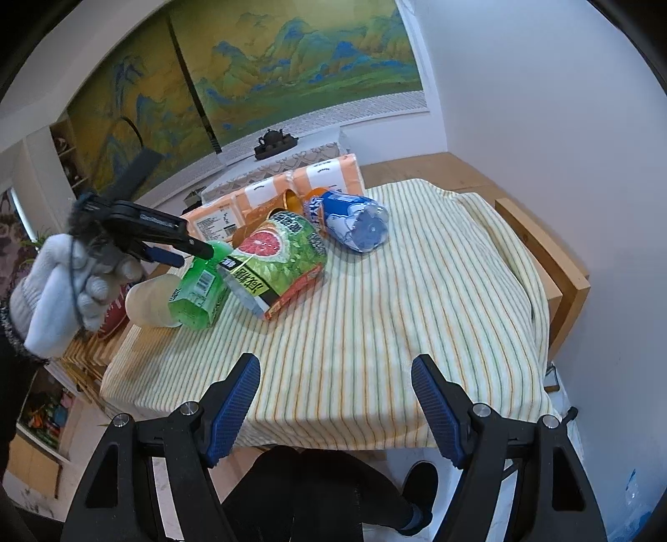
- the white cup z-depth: 272 mm.
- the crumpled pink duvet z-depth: No crumpled pink duvet in view.
